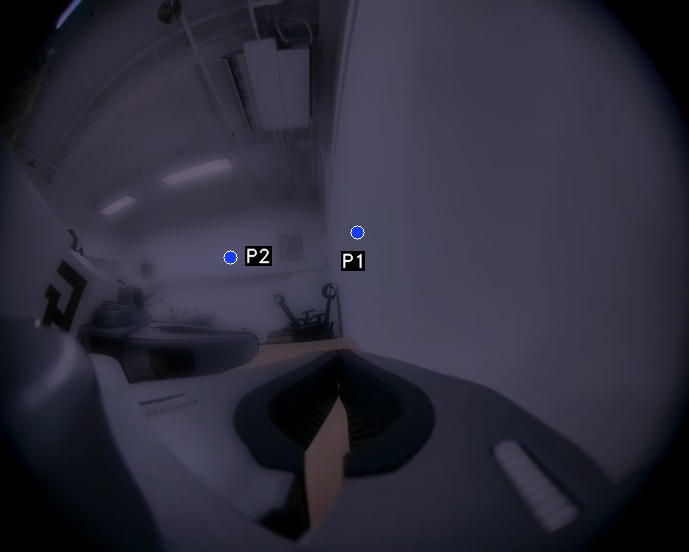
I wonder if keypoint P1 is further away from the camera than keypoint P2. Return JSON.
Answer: {"answer": false}
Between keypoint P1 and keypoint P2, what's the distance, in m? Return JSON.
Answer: {"answer_m": 3.15}
